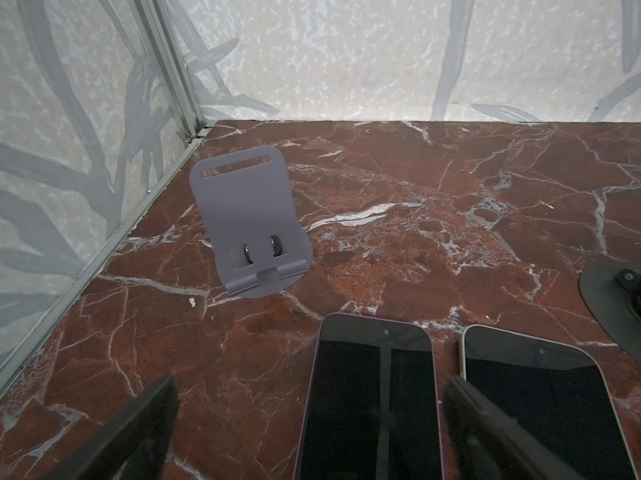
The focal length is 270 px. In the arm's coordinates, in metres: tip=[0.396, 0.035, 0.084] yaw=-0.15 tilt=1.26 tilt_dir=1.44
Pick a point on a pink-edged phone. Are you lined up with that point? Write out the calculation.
Pink-edged phone: at (371, 421)
Going straight down, the gripper lands at: (317, 440)
Offset right in the image ≈ 0.030 m
Offset up in the image ≈ 0.008 m
Image right, in the arm's axes = (cos(yaw), sin(yaw)) = (cos(-0.15), sin(-0.15)) = (0.989, -0.149)
Image up, in the arm's axes = (-sin(yaw), cos(yaw)) = (0.149, 0.989)
Move = offset right · image right + offset up · image up = 0.030 · (0.989, -0.149) + 0.008 · (0.149, 0.989) = (0.031, 0.003) m
Goal = tip + move = (0.396, 0.035) + (0.031, 0.003) = (0.427, 0.038) m
Length of the move = √(0.031² + 0.003²) = 0.031 m
Lined up (within 0.02 m)? 0.031 ≥ 0.02, so no
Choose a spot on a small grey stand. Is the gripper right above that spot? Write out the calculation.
Small grey stand: at (262, 245)
Going straight down, the gripper lands at: (317, 440)
Offset right in the image ≈ -0.032 m
Offset up in the image ≈ 0.098 m
Image right, in the arm's axes = (cos(yaw), sin(yaw)) = (cos(-0.15), sin(-0.15)) = (0.989, -0.149)
Image up, in the arm's axes = (-sin(yaw), cos(yaw)) = (0.149, 0.989)
Move = offset right · image right + offset up · image up = -0.032 · (0.989, -0.149) + 0.098 · (0.149, 0.989) = (-0.017, 0.102) m
Goal = tip + move = (0.396, 0.035) + (-0.017, 0.102) = (0.379, 0.137) m
Length of the move = √((-0.017)² + 0.102²) = 0.103 m
Lined up (within 0.02 m)? 0.103 ≥ 0.02, so no
